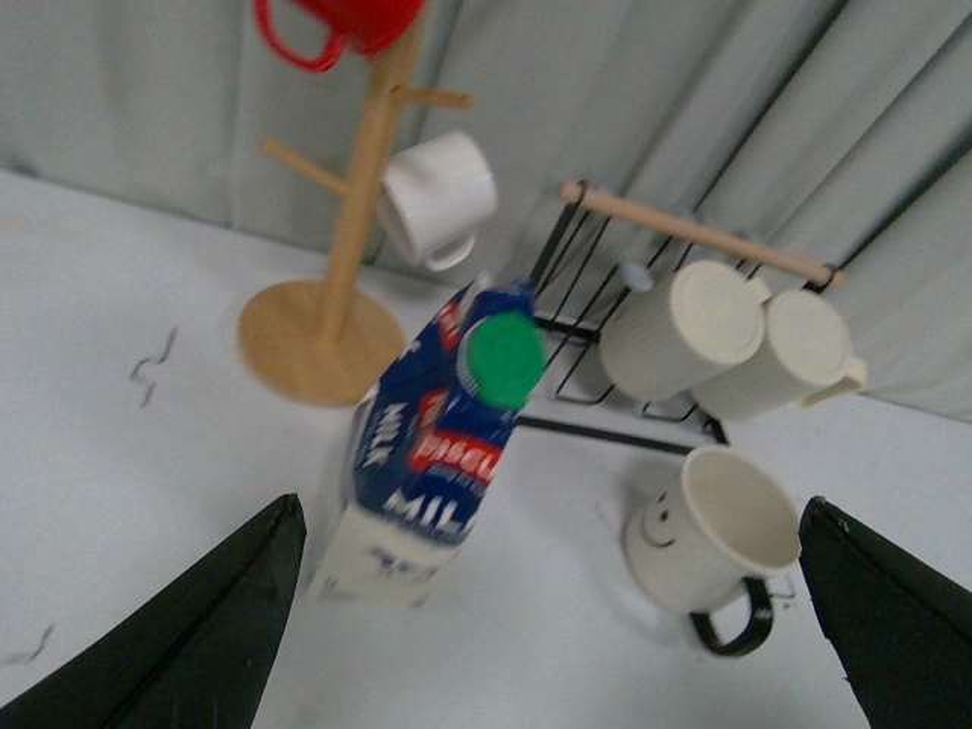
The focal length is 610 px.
The cup located at (696, 565) lies roughly 31.3 centimetres from the fingertips.
